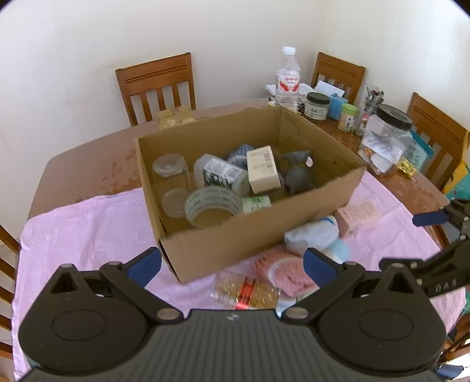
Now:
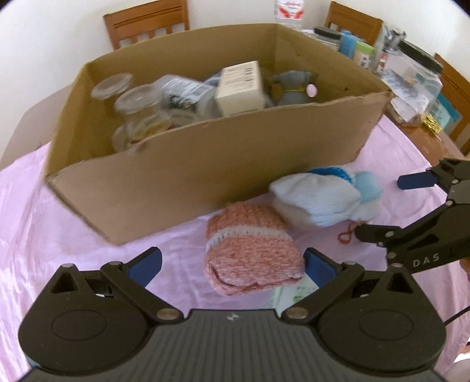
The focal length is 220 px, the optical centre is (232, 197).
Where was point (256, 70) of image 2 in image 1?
[272, 155]
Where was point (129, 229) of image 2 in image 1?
[196, 271]
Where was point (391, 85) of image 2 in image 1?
[370, 144]
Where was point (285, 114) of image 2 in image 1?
[299, 199]
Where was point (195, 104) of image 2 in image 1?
[232, 183]
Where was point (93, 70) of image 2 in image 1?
[142, 144]
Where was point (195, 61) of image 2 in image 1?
[221, 140]
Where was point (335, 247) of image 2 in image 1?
hidden
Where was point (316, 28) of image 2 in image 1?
[308, 95]
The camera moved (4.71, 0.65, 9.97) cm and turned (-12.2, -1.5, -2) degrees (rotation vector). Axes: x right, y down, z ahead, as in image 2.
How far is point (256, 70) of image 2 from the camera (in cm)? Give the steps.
Match in image 1: (272, 155)
Lens distortion: too large to triangulate
Depth ≈ 20.1 cm
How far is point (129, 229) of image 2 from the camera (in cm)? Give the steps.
Match in image 1: (196, 271)
Lens distortion: too large to triangulate
Depth ≈ 16.6 cm
